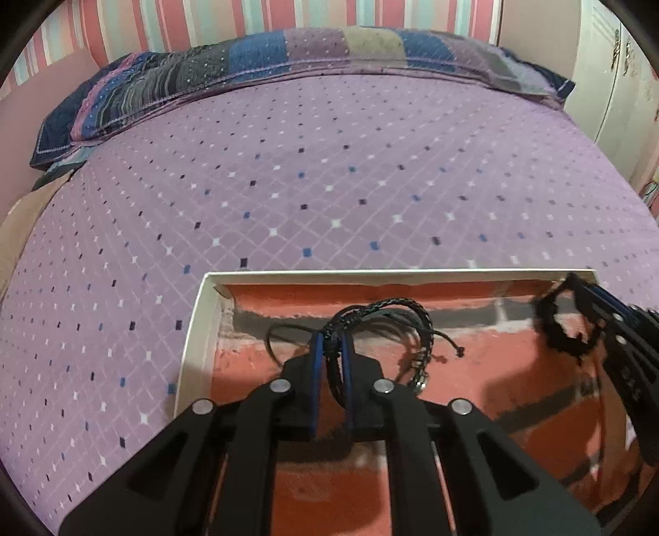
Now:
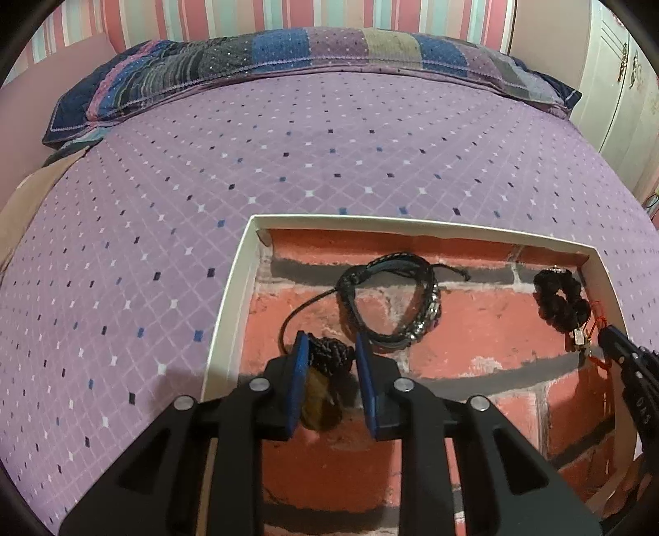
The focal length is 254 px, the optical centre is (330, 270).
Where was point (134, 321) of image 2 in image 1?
[116, 370]
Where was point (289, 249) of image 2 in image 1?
[250, 301]
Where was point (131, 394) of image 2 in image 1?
[121, 438]
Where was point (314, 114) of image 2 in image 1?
[287, 129]
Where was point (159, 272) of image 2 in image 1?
[133, 322]
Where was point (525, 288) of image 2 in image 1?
[511, 327]
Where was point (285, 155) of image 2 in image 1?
[252, 183]
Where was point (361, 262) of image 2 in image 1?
[323, 313]
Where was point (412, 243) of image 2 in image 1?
[378, 291]
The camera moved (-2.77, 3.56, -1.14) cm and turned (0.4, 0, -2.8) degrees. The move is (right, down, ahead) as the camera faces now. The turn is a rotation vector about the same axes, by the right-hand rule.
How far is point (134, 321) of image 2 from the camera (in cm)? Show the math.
Match in image 1: (116, 370)
Lens distortion: too large to triangulate
Depth ≈ 15.5 cm
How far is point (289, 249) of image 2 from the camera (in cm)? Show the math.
Match in image 1: (250, 301)
Lens distortion: small
With the camera's turn undone = (250, 301) rotated by (-0.4, 0, 2.8) degrees = (248, 299)
Shift in y = 299 - 249 = 50 px
Pixels from centre = 299 - 270 = 29 px
Depth = (focal length · move down - pixels from centre · move ahead) / shift = (254 · 3.56 - 29 · (-1.14)) / 50 = (904.24 - (-33.06)) / 50 = 937.3 / 50 = 18.7 cm
